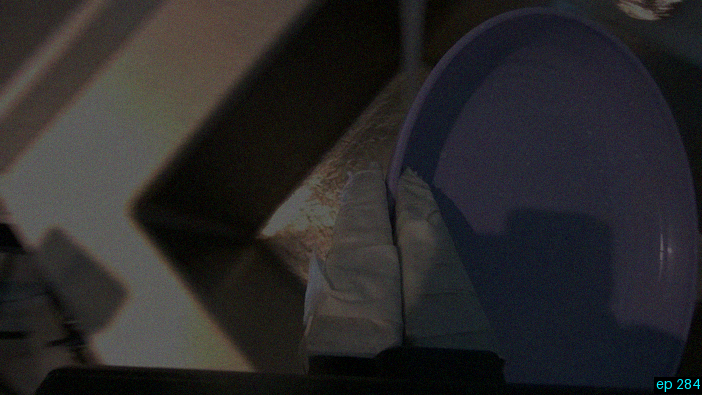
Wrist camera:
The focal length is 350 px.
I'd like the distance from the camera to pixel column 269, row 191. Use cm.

Close to 49.2 cm.

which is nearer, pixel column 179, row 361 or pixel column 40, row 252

Pixel column 179, row 361 sits closer.

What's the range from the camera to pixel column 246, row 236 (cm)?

The camera is 50.0 cm from pixel column 246, row 236.

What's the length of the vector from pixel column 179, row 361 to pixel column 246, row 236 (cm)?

Estimated: 22.1 cm.

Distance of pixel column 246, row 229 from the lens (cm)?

Estimated at 50.1 cm.

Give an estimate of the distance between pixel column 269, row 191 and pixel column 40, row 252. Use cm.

I get 25.0 cm.

